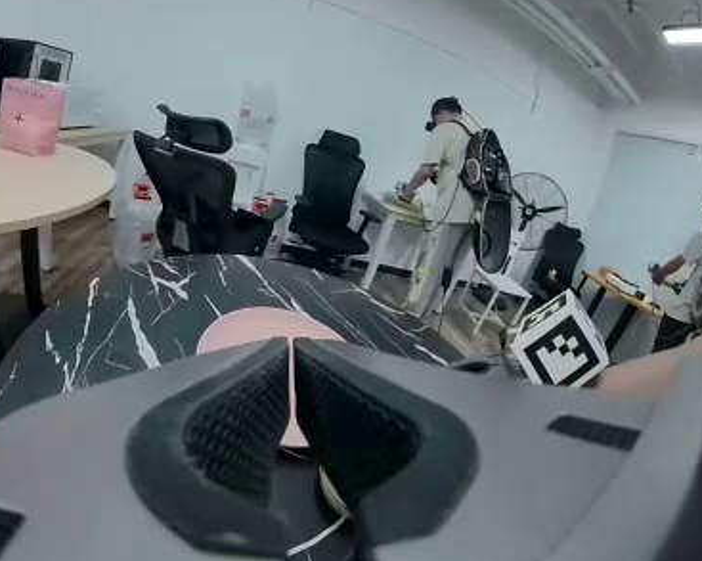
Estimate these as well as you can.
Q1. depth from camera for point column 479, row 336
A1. 2.38 m

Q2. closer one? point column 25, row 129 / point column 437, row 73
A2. point column 25, row 129

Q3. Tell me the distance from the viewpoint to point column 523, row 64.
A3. 2.24 m

